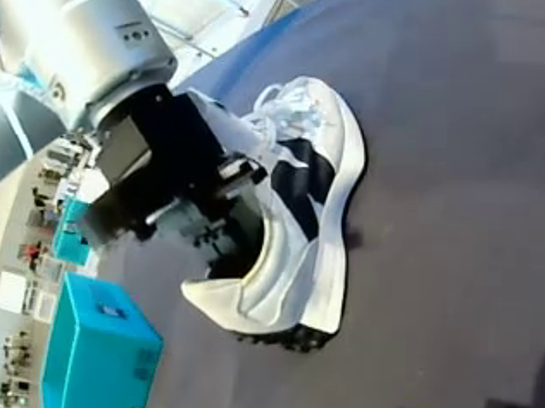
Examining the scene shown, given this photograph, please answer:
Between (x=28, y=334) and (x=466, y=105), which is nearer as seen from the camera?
(x=466, y=105)

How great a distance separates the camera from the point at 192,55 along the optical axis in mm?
3669

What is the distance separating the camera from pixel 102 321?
501mm

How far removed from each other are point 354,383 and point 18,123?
0.35m

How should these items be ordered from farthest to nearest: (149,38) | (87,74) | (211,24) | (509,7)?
(211,24)
(509,7)
(149,38)
(87,74)

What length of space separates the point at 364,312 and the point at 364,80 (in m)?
0.26

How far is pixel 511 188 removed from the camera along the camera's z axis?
0.22 metres

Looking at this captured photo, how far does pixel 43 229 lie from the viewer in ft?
21.39

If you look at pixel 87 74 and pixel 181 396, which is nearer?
pixel 87 74

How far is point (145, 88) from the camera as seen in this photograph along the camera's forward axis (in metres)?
0.23

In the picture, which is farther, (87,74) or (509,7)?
(509,7)

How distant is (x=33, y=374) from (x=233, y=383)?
8.36 meters

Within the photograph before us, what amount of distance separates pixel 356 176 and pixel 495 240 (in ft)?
0.48

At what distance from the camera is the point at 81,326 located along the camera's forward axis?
0.45 m

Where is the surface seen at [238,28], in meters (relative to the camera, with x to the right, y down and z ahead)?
(-0.296, -1.596, 3.000)

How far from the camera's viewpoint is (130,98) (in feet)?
0.74

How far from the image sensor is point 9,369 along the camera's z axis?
19.063ft

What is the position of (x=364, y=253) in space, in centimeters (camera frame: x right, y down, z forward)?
(7.7, 4.1, 29.8)

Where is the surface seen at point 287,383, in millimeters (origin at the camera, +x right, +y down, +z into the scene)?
(13, 161, 300)

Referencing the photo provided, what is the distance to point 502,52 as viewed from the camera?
0.26m

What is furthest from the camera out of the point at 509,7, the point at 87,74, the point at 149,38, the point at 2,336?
the point at 2,336

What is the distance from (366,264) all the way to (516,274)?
12.7 centimetres

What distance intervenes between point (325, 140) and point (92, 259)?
1.48 m
